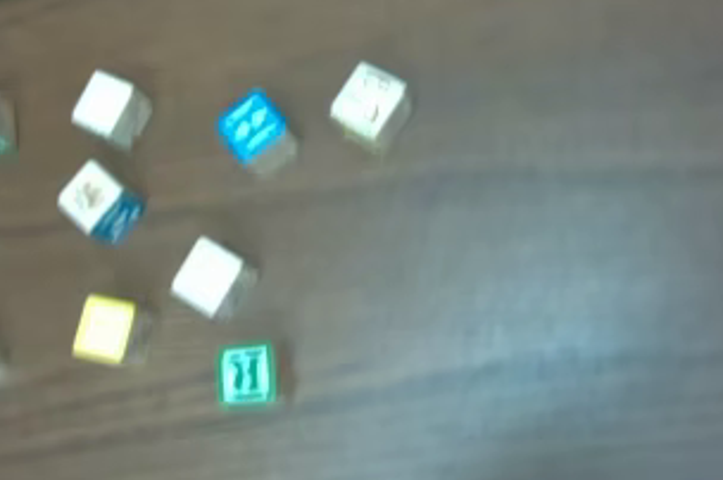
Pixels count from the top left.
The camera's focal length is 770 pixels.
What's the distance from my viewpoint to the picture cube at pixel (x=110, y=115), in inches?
~17.4 in
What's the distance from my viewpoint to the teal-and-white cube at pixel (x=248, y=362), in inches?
~15.1 in
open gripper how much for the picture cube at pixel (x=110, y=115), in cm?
~3.8 cm
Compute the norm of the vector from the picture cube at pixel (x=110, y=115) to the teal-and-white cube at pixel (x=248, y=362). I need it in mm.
~167 mm
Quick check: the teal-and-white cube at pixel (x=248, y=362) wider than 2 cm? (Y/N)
Y
